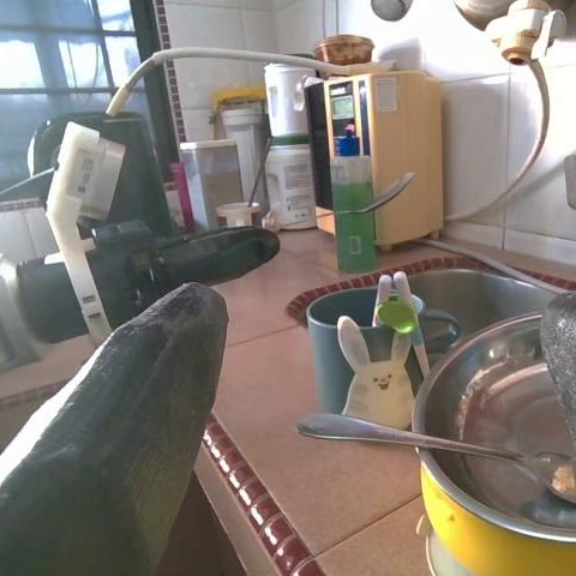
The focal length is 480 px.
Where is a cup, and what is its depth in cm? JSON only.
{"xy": [234, 215], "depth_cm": 81.6}
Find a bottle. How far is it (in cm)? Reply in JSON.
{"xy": [351, 168], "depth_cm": 70.1}
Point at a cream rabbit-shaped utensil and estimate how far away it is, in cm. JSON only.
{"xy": [381, 396], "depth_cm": 32.6}
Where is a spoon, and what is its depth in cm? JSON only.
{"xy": [562, 474], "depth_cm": 22.1}
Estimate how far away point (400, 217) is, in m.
0.810
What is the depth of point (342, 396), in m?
0.334
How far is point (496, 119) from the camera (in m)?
0.770
